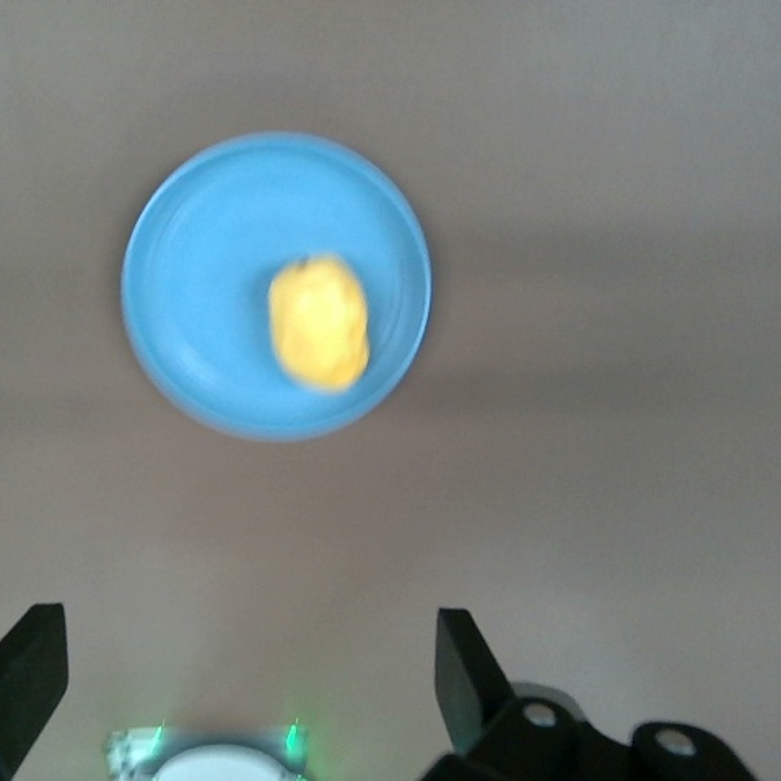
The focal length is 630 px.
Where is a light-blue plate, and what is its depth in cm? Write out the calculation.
Location: (259, 202)
Opposite edges: (122, 287), (430, 287)
Size in pixels = 430 - 122 = 308 px
True size ~ 19.8 cm
Depth = focal length * true size / size in pixels = 630 * 19.8 / 308 = 40.5 cm
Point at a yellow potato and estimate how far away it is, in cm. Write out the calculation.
Location: (318, 301)
Opposite edges: (314, 257), (324, 390)
Size in pixels = sqrt((324 - 314)**2 + (390 - 257)**2) = 133 px
True size ~ 8.5 cm
Depth = focal length * true size / size in pixels = 630 * 8.5 / 133 = 40.3 cm
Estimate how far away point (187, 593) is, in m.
0.518
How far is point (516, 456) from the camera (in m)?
0.476
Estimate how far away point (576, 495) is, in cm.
49.0
